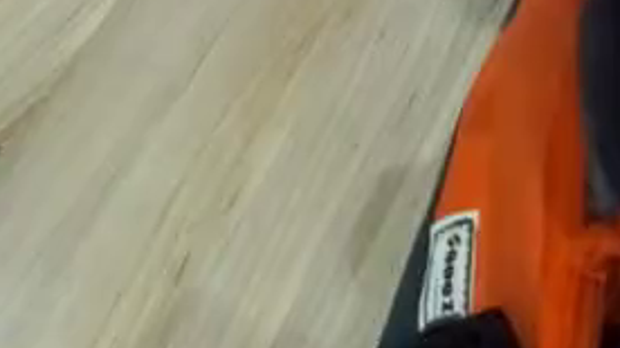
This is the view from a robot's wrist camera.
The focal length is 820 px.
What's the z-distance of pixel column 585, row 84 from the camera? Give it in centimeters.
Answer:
18.0
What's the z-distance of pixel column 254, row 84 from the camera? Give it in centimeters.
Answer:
31.6
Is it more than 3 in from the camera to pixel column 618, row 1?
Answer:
yes
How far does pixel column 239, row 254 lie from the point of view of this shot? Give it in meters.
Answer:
0.279
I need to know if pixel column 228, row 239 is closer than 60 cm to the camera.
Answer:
yes
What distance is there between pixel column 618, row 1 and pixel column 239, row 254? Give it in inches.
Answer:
6.5
